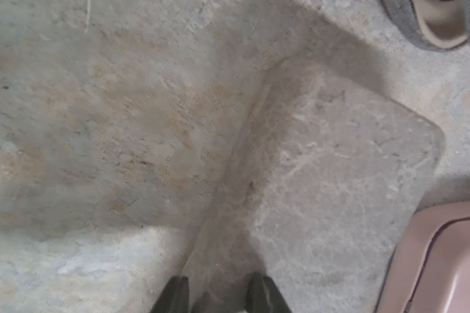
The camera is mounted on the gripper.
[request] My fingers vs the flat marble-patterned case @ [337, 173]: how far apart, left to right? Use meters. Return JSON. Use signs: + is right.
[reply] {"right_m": 0.036}
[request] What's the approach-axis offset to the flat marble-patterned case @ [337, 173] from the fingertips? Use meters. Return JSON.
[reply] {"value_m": 0.012}
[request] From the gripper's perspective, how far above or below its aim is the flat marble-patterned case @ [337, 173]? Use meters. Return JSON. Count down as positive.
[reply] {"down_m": -0.033}
